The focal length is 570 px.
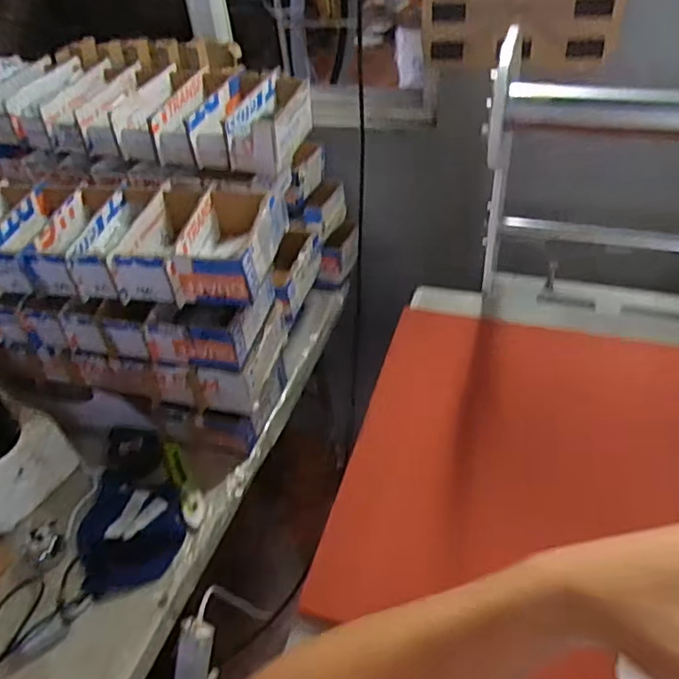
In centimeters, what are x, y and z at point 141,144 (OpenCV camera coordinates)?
(-29.4, -29.0, 84.1)

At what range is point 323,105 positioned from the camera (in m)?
1.105

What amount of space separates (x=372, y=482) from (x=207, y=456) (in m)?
0.289

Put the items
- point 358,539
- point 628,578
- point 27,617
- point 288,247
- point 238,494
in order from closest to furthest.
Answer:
1. point 628,578
2. point 358,539
3. point 27,617
4. point 238,494
5. point 288,247

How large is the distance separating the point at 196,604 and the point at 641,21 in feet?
3.351

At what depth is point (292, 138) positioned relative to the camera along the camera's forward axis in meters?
0.830

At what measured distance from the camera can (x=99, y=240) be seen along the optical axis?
758 mm

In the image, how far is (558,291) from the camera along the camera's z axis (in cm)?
104.2

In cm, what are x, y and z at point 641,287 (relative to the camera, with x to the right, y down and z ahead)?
(52.9, -9.1, 99.2)

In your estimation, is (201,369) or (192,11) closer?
(201,369)

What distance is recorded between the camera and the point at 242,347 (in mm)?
747

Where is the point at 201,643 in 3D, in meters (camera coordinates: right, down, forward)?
(-0.182, 0.402, 0.749)

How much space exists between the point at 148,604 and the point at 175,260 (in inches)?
16.46

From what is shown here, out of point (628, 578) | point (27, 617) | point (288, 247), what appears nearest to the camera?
point (628, 578)

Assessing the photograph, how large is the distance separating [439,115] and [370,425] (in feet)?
1.995

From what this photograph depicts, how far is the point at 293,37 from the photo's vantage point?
1.173 meters

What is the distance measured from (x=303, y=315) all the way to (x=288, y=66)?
21.64 inches

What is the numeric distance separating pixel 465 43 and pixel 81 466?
89.0cm

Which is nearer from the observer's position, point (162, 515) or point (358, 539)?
point (358, 539)

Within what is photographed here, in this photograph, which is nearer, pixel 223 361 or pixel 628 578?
pixel 628 578

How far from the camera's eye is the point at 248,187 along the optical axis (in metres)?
0.811

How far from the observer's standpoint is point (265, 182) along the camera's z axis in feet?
2.742

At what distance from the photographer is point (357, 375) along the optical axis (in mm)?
1185
